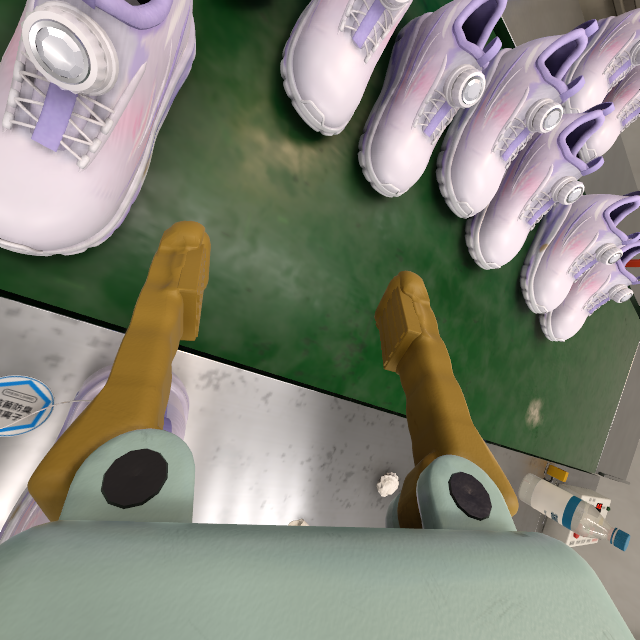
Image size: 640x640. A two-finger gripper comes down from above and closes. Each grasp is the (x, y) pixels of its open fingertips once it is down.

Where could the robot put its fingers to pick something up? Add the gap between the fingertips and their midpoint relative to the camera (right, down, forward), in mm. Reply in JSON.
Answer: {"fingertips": [[373, 499], [395, 464]], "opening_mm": 58, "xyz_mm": [97, 243, 462]}

